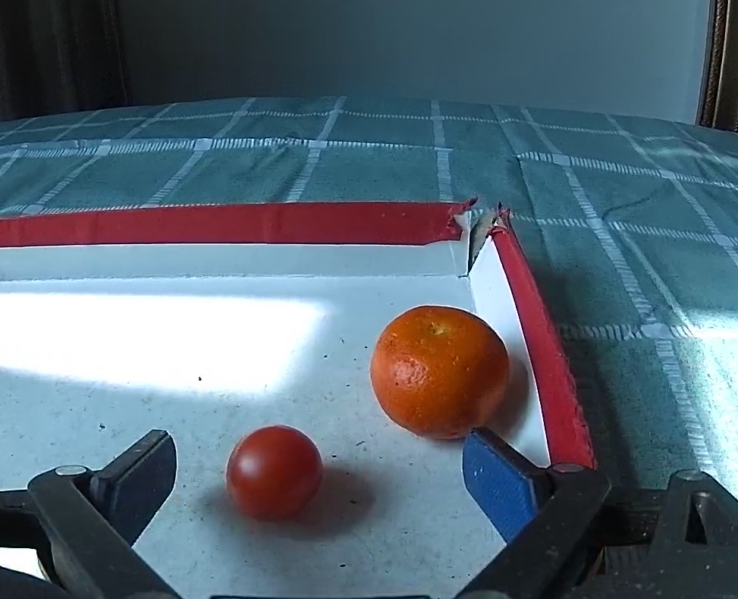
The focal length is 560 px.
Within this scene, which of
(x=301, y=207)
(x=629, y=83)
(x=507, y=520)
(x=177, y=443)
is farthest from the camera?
(x=629, y=83)

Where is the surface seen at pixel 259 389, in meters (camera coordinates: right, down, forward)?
(-0.039, 0.032, 0.197)

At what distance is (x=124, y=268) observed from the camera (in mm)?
251

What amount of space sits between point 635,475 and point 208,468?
0.136m

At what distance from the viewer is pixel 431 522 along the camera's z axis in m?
0.153

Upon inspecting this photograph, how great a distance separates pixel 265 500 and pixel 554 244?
208 millimetres

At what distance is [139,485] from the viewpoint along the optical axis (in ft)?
0.335

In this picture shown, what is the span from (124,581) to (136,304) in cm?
19.6

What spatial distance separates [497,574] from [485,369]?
10.4 cm

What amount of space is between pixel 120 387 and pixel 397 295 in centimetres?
12.0

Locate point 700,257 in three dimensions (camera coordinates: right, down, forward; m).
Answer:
(0.190, -0.024, 0.285)

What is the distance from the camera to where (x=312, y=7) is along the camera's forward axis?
98.9cm

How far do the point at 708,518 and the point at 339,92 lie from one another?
1.095 meters

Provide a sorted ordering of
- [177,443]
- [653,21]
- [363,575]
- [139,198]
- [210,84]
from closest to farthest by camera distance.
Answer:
1. [363,575]
2. [177,443]
3. [139,198]
4. [653,21]
5. [210,84]

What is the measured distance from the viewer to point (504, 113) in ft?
1.664

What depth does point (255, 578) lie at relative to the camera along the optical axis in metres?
0.137

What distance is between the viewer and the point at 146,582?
59 millimetres

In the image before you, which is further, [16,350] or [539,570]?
[16,350]

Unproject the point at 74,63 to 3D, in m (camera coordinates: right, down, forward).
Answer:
(-0.639, -0.528, 1.058)

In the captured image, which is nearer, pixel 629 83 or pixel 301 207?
pixel 301 207

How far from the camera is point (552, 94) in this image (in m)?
0.936

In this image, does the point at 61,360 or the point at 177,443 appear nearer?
the point at 177,443

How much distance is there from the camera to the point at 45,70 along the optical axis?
98.9 centimetres
